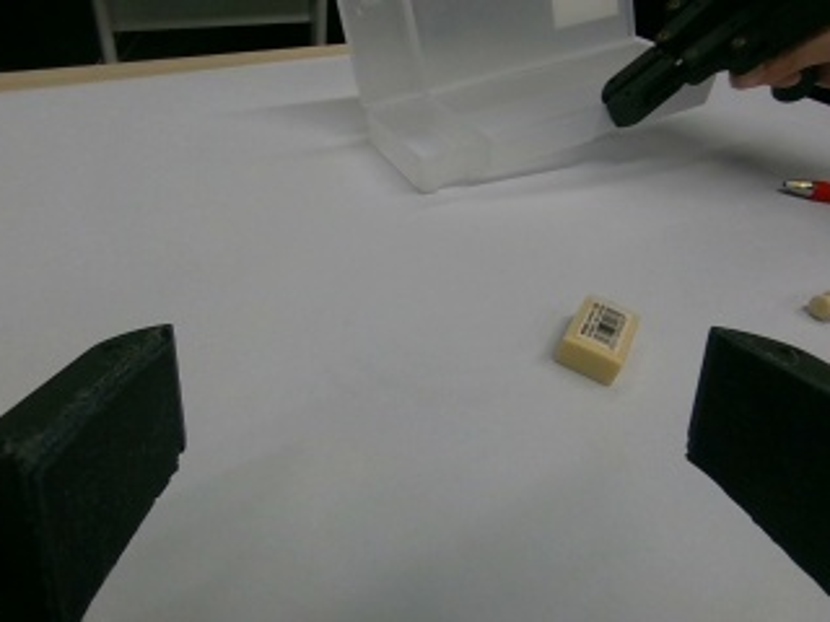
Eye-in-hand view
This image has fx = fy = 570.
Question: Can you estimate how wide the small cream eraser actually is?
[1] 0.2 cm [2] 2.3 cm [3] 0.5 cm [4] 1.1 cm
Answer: 2

